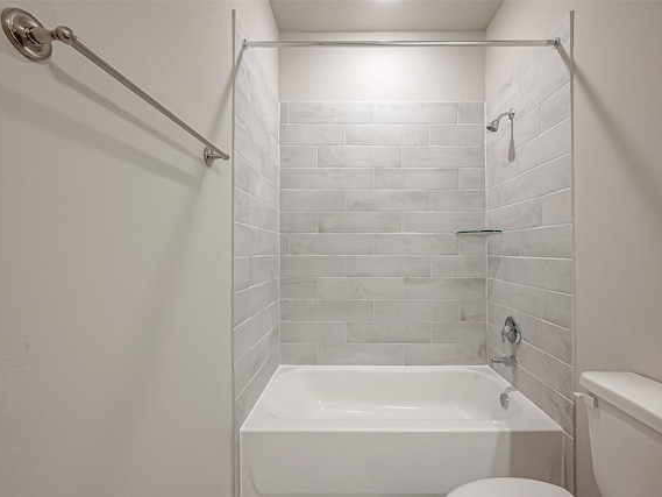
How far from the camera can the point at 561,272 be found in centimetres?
141

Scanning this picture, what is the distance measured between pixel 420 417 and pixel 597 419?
1.24 m

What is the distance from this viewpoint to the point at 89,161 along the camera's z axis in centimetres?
67

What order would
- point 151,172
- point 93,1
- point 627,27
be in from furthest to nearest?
1. point 627,27
2. point 151,172
3. point 93,1

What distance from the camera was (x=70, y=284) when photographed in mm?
635

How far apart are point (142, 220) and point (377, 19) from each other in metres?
2.04

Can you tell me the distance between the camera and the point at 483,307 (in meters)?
2.26

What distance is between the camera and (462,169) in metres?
2.28

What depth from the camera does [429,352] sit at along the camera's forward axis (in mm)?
2281

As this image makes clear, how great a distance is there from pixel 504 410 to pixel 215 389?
144 centimetres

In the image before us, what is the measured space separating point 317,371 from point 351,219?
38.5 inches

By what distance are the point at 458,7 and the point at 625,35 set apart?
1265 millimetres

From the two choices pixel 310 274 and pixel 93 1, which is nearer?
pixel 93 1

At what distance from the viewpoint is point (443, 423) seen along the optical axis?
1461mm

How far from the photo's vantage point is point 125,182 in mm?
777

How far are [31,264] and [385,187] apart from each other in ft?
6.38

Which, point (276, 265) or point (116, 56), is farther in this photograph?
point (276, 265)

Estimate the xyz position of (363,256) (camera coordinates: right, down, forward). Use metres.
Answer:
(0.21, 0.05, 2.30)

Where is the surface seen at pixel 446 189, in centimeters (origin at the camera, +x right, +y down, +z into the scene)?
(74, -38, 228)

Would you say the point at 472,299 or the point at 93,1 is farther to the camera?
the point at 472,299

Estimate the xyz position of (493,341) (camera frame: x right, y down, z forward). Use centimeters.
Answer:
(98, 56, 214)

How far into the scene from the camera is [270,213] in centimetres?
209

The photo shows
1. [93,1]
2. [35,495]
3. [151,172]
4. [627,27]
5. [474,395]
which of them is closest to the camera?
[35,495]
